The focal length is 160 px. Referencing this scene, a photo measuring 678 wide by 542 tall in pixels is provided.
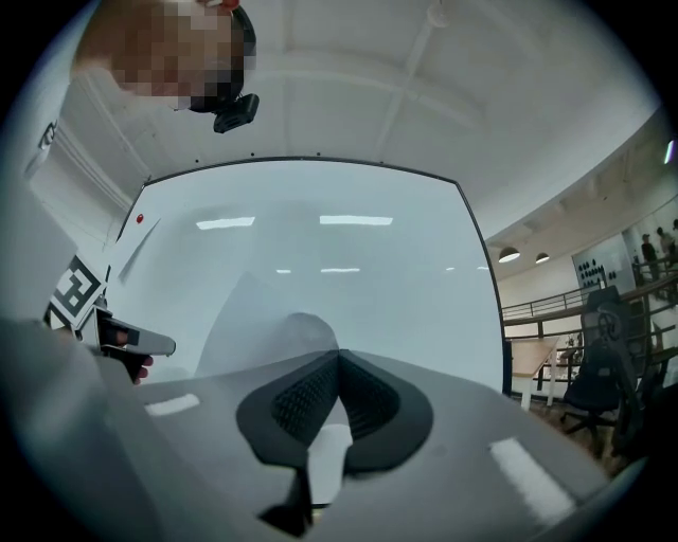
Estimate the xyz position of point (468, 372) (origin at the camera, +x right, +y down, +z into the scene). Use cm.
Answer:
(30.2, 24.1, 27.7)

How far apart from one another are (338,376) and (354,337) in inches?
7.29

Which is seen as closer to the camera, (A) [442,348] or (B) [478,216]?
(A) [442,348]

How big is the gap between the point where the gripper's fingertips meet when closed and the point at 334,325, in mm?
177

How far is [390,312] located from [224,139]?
295.2cm

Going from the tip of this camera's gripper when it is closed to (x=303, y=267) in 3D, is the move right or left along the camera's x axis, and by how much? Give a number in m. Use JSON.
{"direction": "left", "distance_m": 0.064}

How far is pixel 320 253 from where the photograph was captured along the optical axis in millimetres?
317

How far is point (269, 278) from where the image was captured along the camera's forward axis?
28.7 centimetres

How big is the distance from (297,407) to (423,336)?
1.004 feet

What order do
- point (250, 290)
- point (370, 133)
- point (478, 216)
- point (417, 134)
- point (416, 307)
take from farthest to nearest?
point (478, 216)
point (370, 133)
point (417, 134)
point (416, 307)
point (250, 290)

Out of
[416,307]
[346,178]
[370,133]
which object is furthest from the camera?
[370,133]

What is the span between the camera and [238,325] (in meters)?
0.244

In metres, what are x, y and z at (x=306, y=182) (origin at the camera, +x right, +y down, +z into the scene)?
(-0.085, -0.222, 0.374)

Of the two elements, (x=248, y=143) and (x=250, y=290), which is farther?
(x=248, y=143)

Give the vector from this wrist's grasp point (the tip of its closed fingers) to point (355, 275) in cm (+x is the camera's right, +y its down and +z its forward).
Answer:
(3.7, -4.1, 20.6)

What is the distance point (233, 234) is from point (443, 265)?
1.607ft

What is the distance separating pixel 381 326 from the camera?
0.288 meters

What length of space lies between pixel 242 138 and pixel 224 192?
2409mm

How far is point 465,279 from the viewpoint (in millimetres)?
352

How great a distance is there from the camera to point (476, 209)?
2.246 meters

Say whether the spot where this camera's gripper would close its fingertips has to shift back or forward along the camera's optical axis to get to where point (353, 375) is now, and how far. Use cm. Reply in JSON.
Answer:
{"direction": "back", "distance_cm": 2.0}

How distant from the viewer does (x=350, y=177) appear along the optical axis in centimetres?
39.9

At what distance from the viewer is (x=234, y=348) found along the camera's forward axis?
0.230 meters

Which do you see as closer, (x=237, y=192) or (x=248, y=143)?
(x=237, y=192)

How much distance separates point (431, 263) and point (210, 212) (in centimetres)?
54.7

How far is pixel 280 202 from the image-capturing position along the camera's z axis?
34.4cm

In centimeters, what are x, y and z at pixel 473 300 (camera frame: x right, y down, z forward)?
(33.9, 7.8, 33.7)
